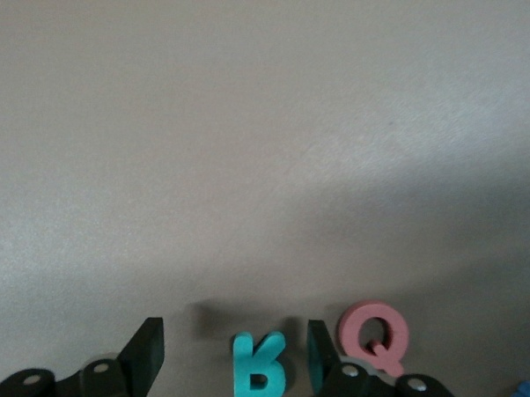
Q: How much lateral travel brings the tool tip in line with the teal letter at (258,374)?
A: 1.1 cm right
